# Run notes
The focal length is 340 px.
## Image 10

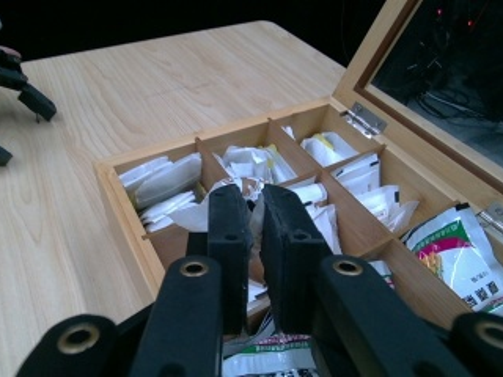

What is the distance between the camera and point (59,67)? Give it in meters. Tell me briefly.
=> 0.453 metres or so.
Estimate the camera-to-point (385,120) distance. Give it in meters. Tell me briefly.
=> The camera is 0.303 metres from point (385,120).
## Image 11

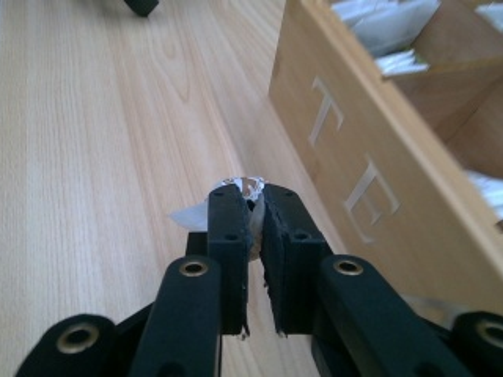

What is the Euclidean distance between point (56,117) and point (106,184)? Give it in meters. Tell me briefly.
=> roughly 0.067 metres
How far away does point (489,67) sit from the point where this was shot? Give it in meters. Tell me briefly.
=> Roughly 0.158 metres from the viewpoint.
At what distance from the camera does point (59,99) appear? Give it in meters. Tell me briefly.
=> 0.219 metres or so.
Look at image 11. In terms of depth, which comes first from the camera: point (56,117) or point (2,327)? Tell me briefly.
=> The nearer one is point (2,327).
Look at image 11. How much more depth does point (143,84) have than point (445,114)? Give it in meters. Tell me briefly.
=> by 0.057 metres
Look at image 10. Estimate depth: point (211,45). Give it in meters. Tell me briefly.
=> The depth is 0.550 metres.
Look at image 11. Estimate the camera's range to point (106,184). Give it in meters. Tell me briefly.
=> Somewhere near 0.188 metres.
